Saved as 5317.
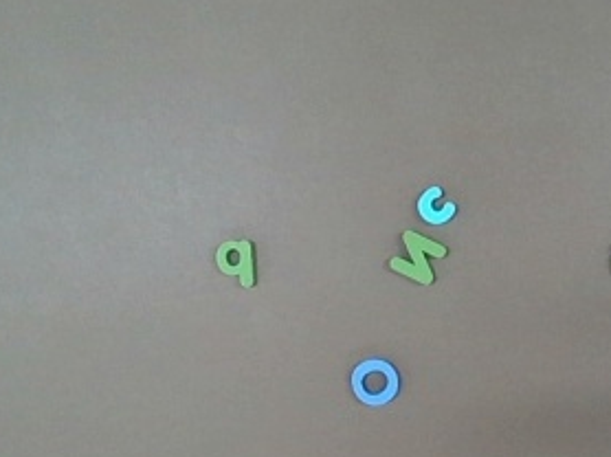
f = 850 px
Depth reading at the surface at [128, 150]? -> 62.2 cm
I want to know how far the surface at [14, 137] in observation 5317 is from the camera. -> 63.1 cm
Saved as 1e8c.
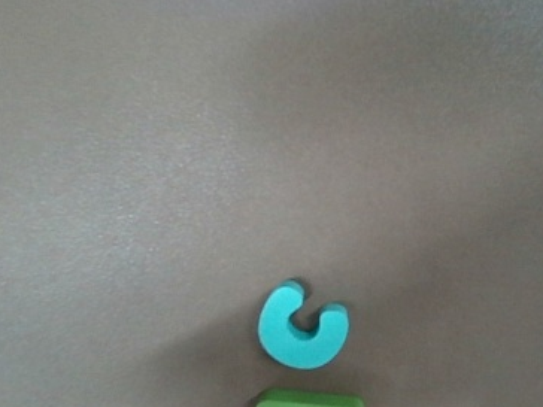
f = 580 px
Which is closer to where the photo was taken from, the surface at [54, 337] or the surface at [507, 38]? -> the surface at [507, 38]
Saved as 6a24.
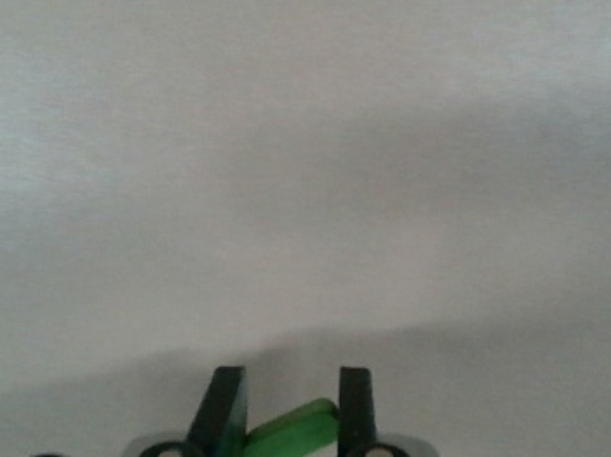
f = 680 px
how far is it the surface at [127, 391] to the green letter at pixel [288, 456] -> 6.2 cm
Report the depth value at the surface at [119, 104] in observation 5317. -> 62.3 cm
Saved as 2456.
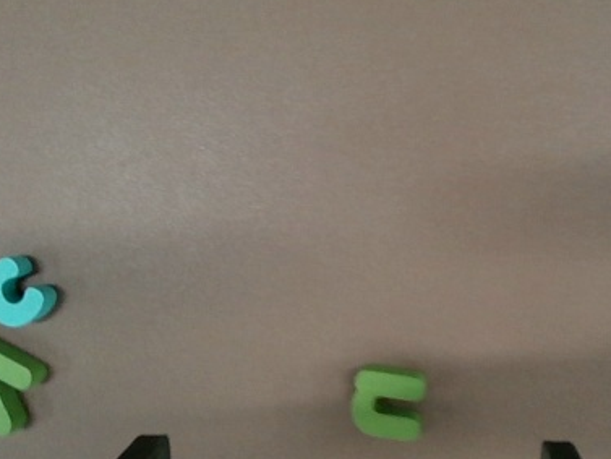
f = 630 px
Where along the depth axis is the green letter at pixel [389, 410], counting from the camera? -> 22.4 cm
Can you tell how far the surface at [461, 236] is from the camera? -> 22.0 cm
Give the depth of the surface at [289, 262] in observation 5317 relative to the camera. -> 60.8 cm
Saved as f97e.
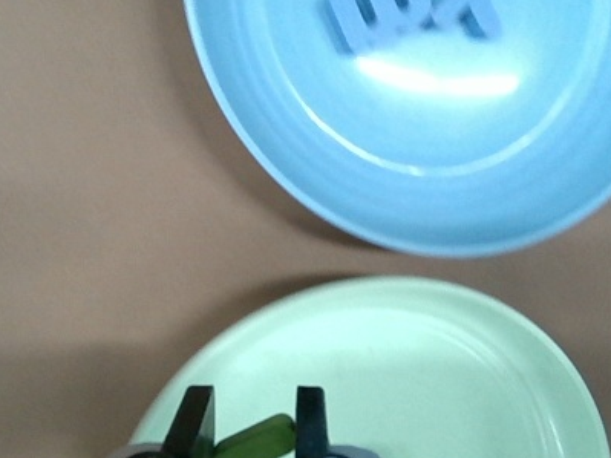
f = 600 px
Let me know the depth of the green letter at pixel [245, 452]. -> 15.1 cm
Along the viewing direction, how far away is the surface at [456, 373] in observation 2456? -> 22.4 cm
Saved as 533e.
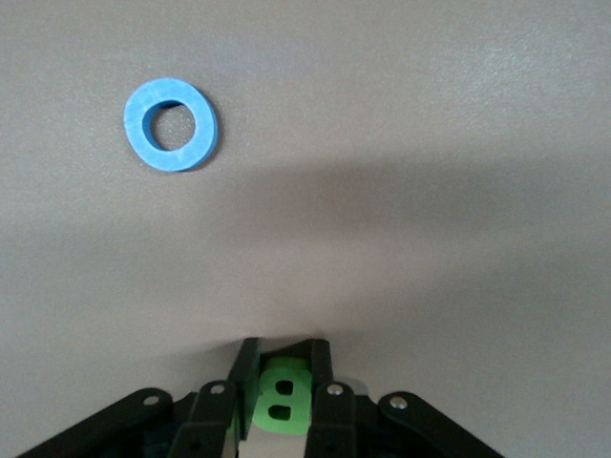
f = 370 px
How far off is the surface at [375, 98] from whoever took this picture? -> 14.0 cm
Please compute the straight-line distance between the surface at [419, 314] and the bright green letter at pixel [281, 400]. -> 6.8 cm
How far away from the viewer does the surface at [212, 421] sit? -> 9.6 cm
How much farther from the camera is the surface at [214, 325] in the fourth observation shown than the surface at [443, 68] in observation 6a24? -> 5.4 cm
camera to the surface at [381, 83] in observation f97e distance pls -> 23.2 cm
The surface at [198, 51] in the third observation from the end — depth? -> 23.7 cm
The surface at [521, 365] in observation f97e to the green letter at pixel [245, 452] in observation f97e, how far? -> 14.0 cm
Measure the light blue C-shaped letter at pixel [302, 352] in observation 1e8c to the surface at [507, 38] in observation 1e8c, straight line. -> 10.4 cm
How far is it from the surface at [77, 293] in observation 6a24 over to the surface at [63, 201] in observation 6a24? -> 2.6 cm
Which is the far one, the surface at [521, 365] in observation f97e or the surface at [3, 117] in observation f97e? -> the surface at [521, 365] in observation f97e
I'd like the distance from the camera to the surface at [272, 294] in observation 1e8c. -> 16.2 cm
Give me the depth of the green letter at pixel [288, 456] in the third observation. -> 15.6 cm
